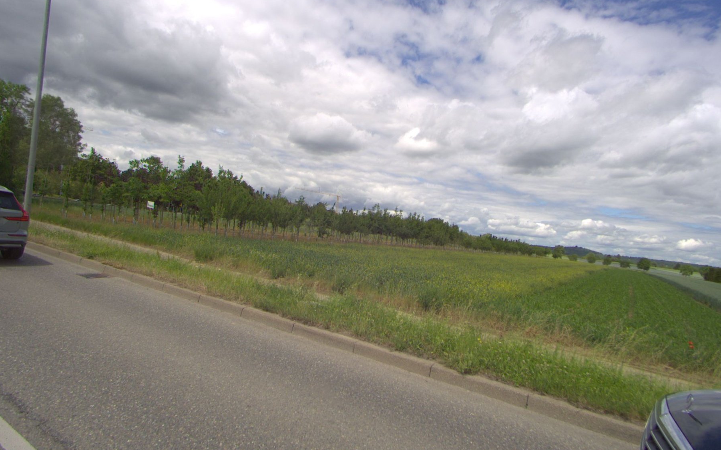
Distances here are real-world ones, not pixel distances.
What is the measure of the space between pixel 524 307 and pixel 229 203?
90.2ft

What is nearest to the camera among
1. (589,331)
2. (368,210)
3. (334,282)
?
(589,331)

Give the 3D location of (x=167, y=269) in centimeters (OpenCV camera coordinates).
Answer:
(-407, 90, 827)

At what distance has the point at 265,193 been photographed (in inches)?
1555

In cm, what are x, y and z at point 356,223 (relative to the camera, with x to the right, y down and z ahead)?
(-48, -21, 4950)

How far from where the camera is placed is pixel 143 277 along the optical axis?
732cm

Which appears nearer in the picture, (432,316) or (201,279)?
(201,279)

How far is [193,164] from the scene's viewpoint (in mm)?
79780

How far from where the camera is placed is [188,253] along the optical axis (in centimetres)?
1877

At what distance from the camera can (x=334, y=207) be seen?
50402mm

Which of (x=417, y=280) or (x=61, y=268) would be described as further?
(x=417, y=280)

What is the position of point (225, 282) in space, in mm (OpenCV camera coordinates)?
(-2524, 1042, 7376)

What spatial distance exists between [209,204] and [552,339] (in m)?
28.4

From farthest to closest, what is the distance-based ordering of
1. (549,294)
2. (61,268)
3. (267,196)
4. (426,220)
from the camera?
(426,220) → (267,196) → (549,294) → (61,268)

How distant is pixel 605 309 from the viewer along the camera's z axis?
1656 centimetres

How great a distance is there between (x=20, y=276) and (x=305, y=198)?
3927 cm

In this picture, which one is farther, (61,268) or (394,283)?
(394,283)

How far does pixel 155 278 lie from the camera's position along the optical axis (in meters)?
7.28

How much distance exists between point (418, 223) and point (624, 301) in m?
52.8

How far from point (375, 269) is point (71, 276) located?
11.8m

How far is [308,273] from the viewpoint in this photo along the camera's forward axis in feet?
51.7

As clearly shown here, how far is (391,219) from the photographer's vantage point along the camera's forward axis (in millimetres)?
62239

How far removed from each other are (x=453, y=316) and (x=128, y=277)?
870 centimetres
